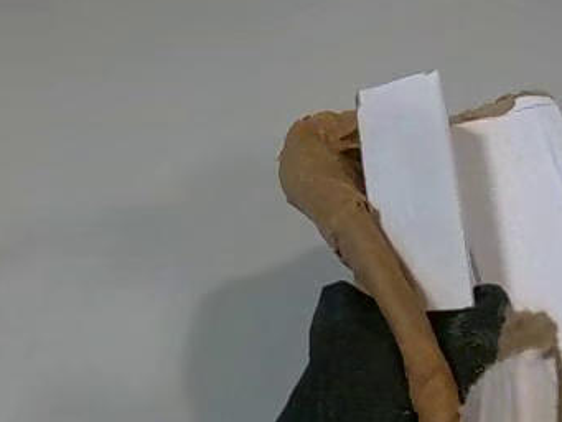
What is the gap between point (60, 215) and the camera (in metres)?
0.19

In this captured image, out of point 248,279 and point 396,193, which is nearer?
point 396,193

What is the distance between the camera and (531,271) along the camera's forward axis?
0.370ft

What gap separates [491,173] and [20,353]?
110 mm

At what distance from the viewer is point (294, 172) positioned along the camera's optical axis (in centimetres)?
12.1

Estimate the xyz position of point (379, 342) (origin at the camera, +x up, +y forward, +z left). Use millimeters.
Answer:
(-15, 76, -12)

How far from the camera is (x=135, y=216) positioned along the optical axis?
0.19 metres

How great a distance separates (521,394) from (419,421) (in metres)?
0.01

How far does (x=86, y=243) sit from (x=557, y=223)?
0.12 metres

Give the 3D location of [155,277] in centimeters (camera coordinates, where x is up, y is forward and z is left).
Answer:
(-1.7, 16.7, 3.0)

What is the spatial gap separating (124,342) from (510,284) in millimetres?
86

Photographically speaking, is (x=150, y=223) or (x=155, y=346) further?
(x=150, y=223)

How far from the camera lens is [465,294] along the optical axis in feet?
0.30

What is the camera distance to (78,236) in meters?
0.18

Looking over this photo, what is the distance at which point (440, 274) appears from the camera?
3.72 inches

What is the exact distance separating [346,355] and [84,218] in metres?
0.13

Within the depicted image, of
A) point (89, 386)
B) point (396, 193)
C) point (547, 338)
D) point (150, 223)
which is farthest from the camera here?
point (150, 223)

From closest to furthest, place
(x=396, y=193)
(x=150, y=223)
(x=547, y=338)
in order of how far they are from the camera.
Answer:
1. (x=547, y=338)
2. (x=396, y=193)
3. (x=150, y=223)

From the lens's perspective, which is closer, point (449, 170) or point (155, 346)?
point (449, 170)

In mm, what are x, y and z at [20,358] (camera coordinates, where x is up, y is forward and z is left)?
(-33, 154, 57)

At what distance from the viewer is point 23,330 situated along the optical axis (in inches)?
6.34

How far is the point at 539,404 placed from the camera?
0.190 feet
